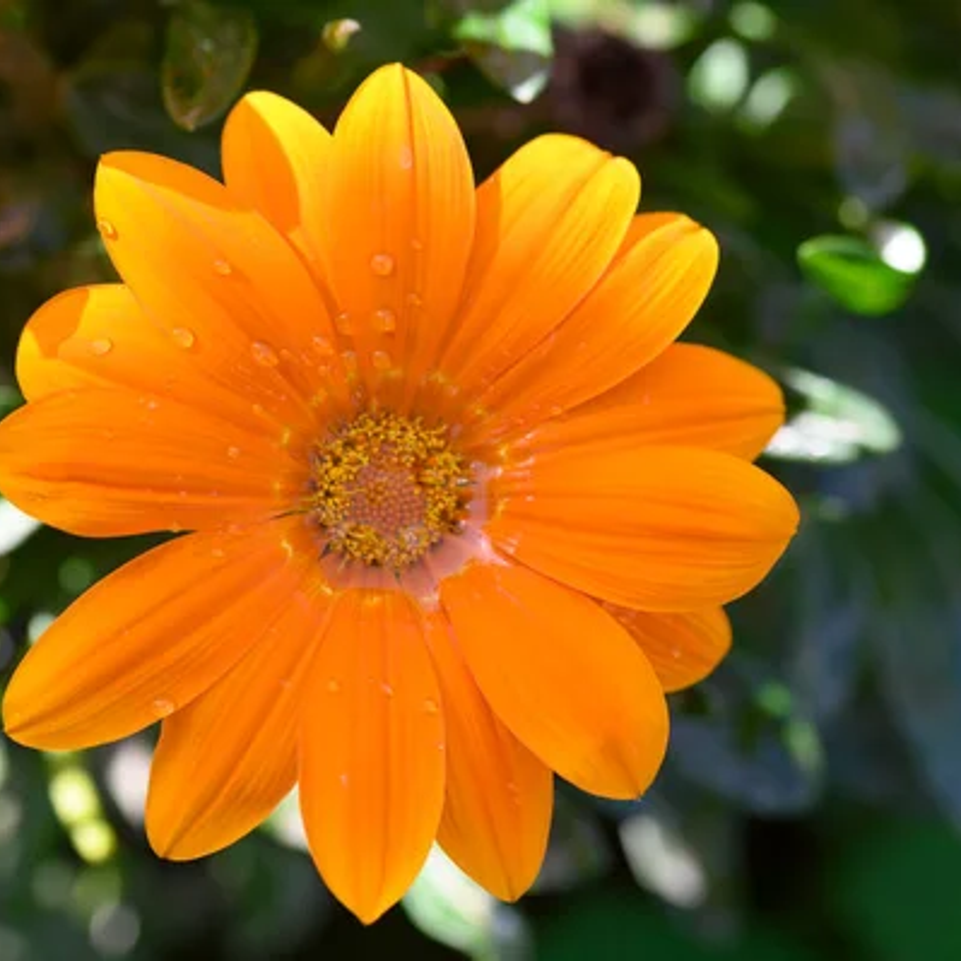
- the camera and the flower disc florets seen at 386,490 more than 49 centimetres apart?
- No
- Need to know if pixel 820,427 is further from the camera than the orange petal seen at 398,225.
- Yes
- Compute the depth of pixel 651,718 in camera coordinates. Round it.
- 21 centimetres
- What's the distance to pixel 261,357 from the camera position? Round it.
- 22 centimetres
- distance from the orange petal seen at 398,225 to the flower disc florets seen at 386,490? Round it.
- 3 centimetres
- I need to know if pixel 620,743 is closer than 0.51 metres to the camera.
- Yes
